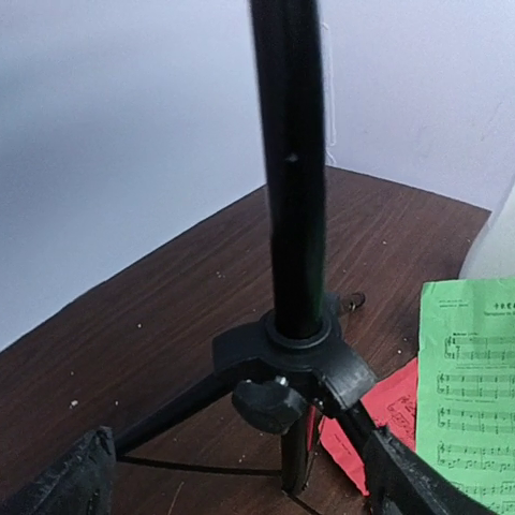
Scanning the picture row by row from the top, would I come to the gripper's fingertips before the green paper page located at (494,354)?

no

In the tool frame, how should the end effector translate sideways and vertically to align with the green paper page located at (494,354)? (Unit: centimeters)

28.9 centimeters right and 14.1 centimeters down

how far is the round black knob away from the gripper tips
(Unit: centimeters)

2.9 centimeters

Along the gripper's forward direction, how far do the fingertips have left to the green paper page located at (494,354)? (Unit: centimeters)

20.0 centimeters

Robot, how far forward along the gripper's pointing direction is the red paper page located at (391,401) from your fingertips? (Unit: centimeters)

18.0 centimeters

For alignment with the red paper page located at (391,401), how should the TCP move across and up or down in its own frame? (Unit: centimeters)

15.5 centimeters right and 17.5 centimeters down

